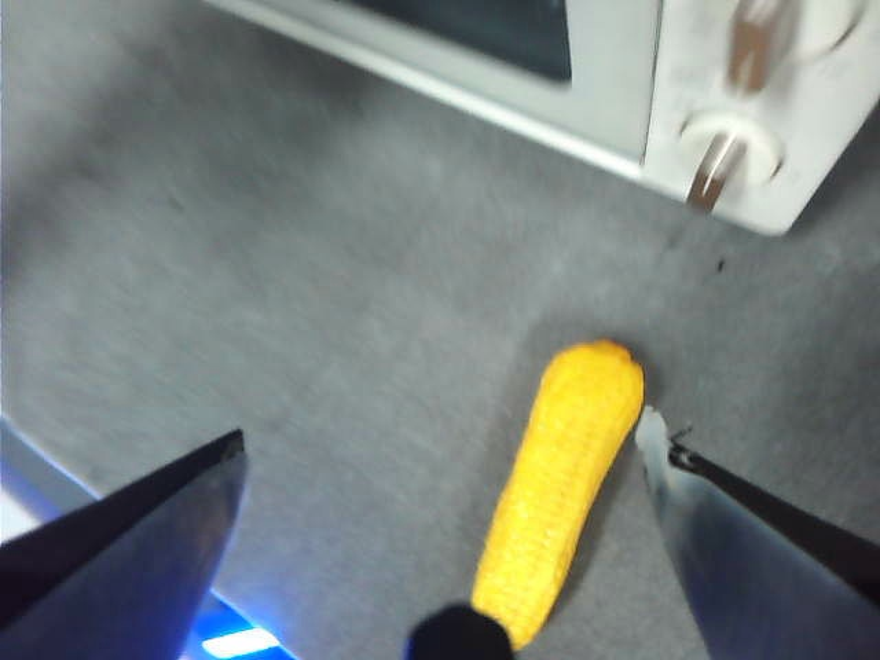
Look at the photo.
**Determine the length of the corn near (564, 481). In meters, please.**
0.130 meters

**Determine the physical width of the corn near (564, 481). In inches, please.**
1.5 inches

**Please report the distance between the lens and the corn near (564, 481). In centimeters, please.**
26.5 centimeters

